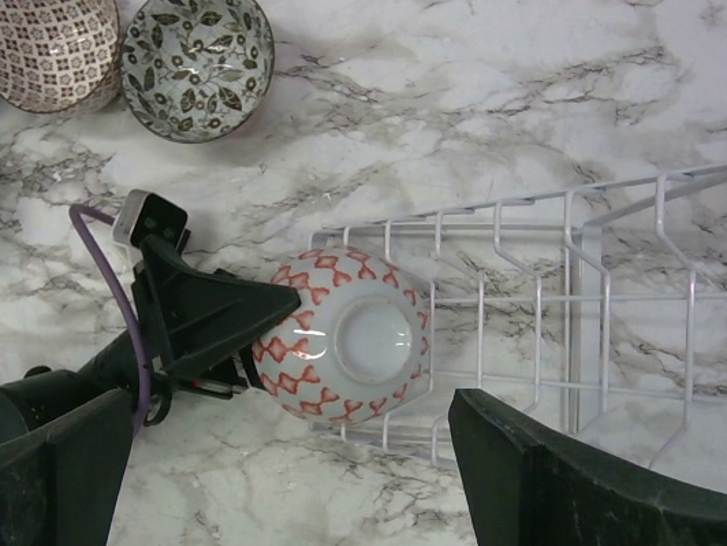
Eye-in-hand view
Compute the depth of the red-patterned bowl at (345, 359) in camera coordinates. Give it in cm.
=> 29.2 centimetres.
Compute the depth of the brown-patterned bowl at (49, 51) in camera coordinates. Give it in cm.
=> 44.2 centimetres.
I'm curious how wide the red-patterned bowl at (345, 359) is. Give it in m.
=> 0.083 metres.
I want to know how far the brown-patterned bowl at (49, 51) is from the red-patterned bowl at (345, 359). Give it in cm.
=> 37.3 centimetres.
